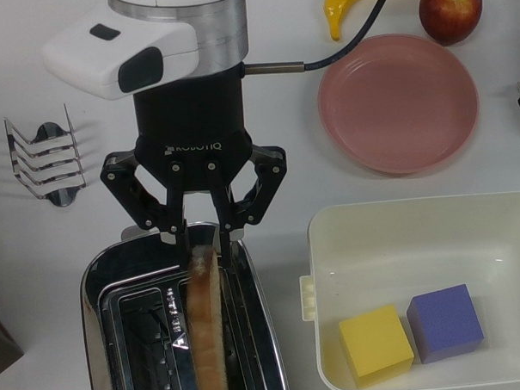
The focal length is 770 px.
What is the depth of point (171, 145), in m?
0.521
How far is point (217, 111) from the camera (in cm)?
51.5
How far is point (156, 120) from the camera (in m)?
0.512
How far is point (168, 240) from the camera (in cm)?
59.8
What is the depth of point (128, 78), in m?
0.453
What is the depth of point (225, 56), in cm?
49.3
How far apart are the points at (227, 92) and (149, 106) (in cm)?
5.2
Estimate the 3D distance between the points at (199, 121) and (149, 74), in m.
0.058
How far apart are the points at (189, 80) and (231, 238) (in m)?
0.142
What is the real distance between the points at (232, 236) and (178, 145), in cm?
10.8
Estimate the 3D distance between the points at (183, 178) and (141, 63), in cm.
12.7
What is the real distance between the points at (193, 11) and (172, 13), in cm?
1.3
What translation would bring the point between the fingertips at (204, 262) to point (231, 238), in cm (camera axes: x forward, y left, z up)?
-1.9, -2.5, 2.0
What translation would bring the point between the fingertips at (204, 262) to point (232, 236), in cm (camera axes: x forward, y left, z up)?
-2.0, -2.5, 2.2
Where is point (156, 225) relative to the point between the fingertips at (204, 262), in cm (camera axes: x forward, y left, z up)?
-3.2, 3.1, 3.1
